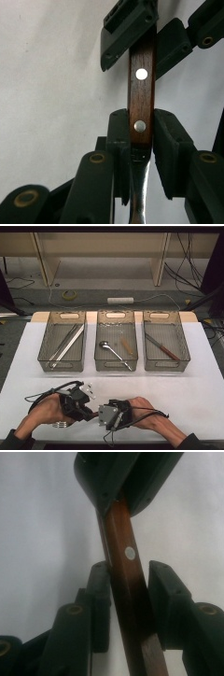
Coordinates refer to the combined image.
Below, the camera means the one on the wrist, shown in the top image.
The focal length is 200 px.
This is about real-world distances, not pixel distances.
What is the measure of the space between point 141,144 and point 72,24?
9.8 centimetres

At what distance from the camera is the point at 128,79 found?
0.301ft

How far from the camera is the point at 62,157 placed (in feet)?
0.43

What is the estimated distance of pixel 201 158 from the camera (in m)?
0.06

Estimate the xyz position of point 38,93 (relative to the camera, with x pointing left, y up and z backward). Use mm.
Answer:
(47, 12, -133)

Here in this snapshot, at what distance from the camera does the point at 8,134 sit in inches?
5.07

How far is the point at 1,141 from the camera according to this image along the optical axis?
0.13 meters

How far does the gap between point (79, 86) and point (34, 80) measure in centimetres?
2.9

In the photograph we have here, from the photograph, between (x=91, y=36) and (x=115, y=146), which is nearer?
(x=115, y=146)

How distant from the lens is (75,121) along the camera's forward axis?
0.439 ft

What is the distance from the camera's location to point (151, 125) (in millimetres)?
90

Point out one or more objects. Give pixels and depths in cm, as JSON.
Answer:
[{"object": "metal shank", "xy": [138, 196], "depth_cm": 9.1}, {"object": "dark wooden handle", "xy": [141, 98], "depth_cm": 8.9}]

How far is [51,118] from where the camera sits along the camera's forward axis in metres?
0.13

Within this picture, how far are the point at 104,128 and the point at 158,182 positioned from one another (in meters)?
0.05

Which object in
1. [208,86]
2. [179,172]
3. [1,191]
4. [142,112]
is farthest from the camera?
[208,86]

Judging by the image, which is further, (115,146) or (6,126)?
(6,126)

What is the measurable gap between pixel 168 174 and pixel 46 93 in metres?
0.10

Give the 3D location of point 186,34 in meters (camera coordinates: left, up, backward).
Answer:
(-0.039, 0.041, -0.105)
